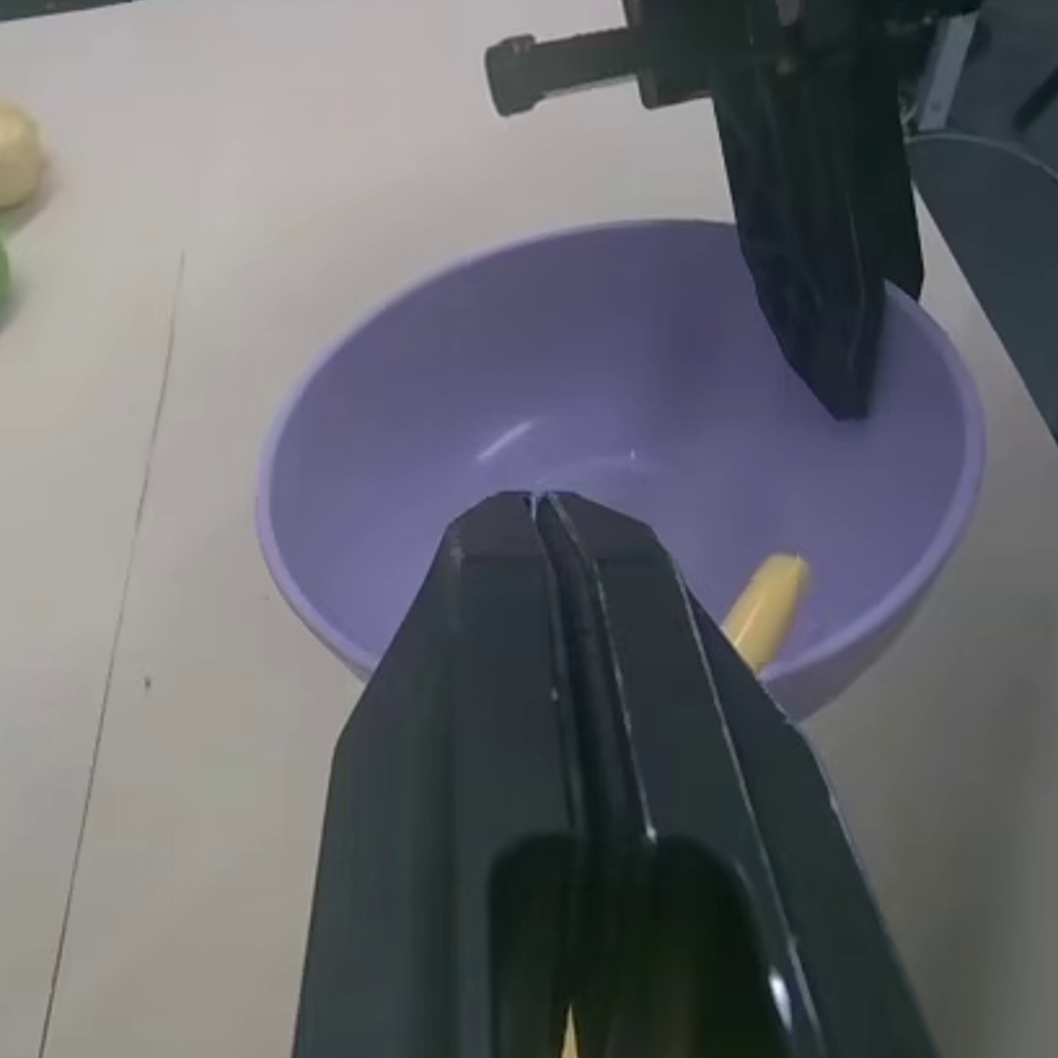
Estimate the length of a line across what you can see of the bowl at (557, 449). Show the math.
Real span ≈ 13.5 cm
Edges: (279, 423), (976, 490)
Apparent span = √((976 − 279)² + (490 − 423)²) = 700 px
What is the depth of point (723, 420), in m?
0.241
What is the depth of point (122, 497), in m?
0.413
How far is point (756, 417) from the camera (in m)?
0.233
